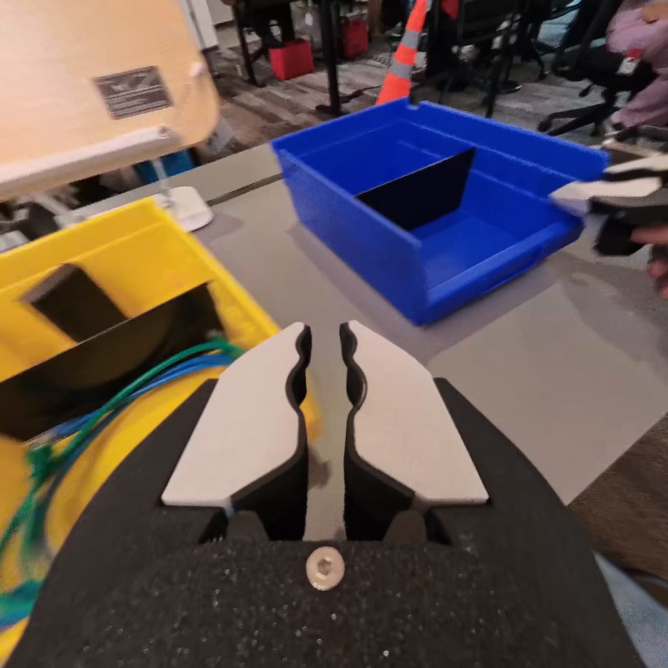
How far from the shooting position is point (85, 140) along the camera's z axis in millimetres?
362

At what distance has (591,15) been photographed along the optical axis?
1559 millimetres

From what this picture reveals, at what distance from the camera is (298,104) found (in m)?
3.127

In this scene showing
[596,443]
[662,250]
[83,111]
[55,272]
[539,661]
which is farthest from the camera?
[83,111]

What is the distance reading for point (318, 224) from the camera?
40.0 cm

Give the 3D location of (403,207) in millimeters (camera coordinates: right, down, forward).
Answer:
(82, -149, 383)

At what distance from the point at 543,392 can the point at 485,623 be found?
0.856 feet

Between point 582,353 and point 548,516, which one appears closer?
point 548,516

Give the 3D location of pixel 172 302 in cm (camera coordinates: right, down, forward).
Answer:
(-13.4, -2.5, 26.0)

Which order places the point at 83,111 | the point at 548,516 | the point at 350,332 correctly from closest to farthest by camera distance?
the point at 548,516 → the point at 350,332 → the point at 83,111

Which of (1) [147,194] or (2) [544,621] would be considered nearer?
(2) [544,621]

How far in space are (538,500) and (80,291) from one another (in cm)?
37.3

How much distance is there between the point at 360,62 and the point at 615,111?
126.48 inches

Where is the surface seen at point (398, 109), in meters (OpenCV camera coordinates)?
(0.090, -0.313, 0.460)

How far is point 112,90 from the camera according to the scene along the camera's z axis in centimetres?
36.3

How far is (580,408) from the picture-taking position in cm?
24.3

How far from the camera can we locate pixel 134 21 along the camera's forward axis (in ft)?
1.179

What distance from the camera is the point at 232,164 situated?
24.90 inches

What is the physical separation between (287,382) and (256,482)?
0.033 metres

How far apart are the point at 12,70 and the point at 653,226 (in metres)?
0.606

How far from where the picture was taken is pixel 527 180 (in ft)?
1.158

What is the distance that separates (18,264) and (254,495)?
37.4cm

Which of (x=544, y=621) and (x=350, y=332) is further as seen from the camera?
(x=350, y=332)
